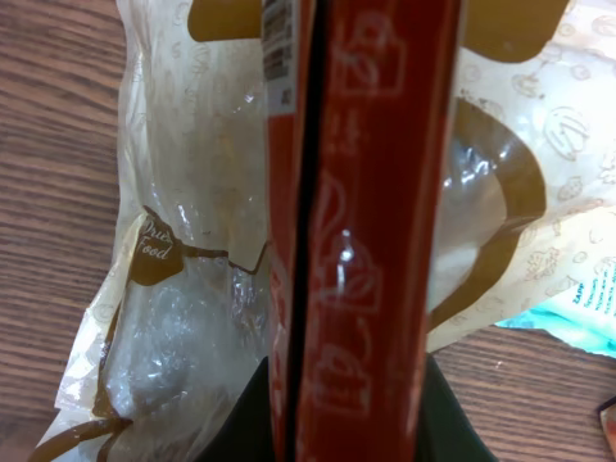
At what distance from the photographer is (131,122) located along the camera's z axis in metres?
0.126

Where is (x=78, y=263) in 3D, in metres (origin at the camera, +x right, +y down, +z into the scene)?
(-0.070, 0.010, 0.132)

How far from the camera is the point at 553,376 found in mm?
139

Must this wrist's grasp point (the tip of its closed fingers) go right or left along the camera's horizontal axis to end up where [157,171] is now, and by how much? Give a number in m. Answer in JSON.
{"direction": "left", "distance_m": 0.049}

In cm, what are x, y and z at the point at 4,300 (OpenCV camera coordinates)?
(-9.2, 2.1, 13.3)

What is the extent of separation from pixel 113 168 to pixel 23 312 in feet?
0.172

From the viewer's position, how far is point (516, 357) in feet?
0.452

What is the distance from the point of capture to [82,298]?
5.25 inches

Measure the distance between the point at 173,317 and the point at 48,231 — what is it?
0.047 meters

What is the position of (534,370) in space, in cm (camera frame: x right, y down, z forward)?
(7.9, 4.8, 13.9)

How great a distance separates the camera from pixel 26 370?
13.5 cm

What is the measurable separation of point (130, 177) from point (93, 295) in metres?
0.039

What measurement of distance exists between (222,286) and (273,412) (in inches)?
2.49

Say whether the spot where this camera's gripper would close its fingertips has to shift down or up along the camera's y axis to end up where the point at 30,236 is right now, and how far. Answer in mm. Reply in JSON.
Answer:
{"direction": "up", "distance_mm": 32}

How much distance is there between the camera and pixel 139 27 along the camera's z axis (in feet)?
0.400

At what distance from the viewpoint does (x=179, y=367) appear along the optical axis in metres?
0.126

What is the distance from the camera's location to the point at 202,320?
12.5cm

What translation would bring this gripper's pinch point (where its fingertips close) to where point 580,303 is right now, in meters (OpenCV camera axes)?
(0.070, -0.014, 0.015)

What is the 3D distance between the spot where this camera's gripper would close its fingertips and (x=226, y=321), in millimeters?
41

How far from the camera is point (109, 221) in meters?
0.131

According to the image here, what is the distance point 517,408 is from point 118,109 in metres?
0.163

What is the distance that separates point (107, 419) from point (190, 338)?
0.037m
